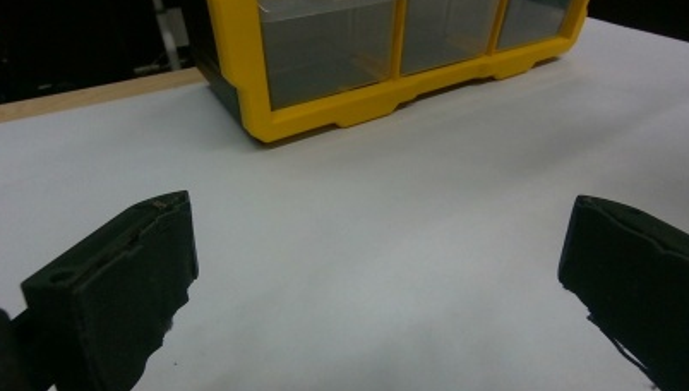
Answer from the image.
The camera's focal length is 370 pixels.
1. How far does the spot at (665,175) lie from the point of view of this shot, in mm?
It's 266 mm away.
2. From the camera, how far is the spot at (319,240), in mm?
Estimated at 214 mm.
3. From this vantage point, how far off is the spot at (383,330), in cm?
Close to 17.2 cm.
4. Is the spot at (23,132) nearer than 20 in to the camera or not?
yes
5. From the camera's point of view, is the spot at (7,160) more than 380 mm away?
no
